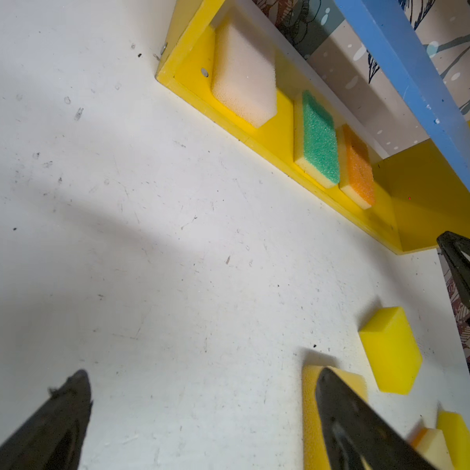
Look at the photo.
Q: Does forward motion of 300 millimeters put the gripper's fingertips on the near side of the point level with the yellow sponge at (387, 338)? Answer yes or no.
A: no
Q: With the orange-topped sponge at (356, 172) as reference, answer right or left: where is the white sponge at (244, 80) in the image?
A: left
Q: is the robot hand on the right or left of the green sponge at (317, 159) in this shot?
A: left
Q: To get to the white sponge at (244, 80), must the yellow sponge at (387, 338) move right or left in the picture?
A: left
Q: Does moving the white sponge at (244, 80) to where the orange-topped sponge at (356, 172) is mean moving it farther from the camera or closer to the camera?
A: farther
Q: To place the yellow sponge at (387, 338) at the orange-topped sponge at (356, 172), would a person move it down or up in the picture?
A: up
